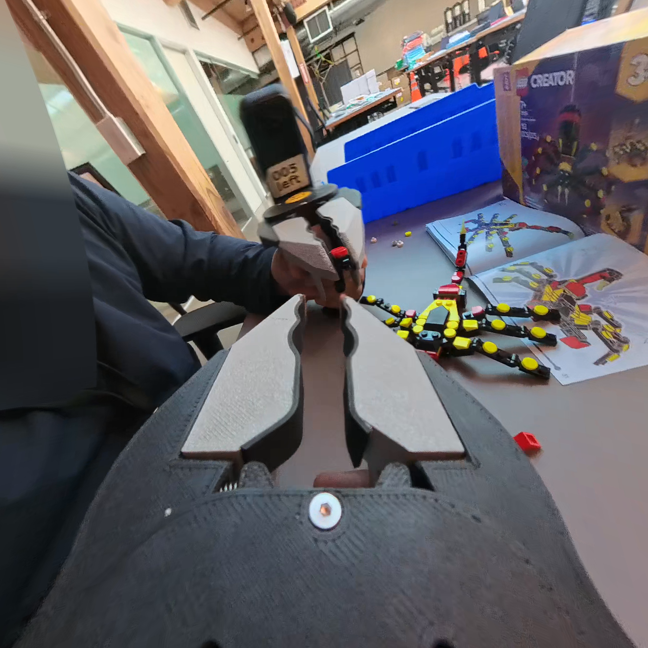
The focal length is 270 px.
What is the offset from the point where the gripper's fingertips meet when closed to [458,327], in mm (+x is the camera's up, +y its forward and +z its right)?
(-17, 59, 105)

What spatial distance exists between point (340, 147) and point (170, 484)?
5.190 ft

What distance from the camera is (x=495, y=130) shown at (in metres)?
0.355

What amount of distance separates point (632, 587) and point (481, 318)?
0.152 m

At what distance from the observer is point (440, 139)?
1.209 ft

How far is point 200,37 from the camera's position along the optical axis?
4245 mm

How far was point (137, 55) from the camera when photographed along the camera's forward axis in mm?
3107

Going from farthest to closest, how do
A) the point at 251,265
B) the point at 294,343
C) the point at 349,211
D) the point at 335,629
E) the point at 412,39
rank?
the point at 412,39, the point at 251,265, the point at 349,211, the point at 294,343, the point at 335,629

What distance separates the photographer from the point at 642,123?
0.164 metres

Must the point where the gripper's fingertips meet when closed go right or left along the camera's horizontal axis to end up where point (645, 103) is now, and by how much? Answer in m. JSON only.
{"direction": "right", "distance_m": 0.188}

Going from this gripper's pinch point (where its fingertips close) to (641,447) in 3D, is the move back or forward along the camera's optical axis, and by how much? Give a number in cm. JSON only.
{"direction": "back", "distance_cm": 2.1}

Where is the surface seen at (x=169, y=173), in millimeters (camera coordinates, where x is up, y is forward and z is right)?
(525, 951, -539)

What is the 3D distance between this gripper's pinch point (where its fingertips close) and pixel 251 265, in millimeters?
246

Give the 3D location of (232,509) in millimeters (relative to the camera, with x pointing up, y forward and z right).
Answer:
(-34, 50, -17)

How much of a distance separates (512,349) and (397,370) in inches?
6.13

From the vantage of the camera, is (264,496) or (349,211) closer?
(264,496)

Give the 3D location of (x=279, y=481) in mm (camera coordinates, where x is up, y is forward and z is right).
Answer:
(-111, 192, -31)

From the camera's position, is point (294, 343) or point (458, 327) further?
point (458, 327)

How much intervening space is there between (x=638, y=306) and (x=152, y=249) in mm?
493

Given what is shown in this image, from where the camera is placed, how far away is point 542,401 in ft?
0.537

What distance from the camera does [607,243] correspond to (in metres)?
0.213

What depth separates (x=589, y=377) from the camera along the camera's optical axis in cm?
16.3

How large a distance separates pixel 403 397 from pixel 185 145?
1.282 metres

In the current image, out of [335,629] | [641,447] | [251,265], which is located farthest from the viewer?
[251,265]

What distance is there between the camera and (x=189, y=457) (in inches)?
2.46

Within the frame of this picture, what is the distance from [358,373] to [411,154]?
0.412m
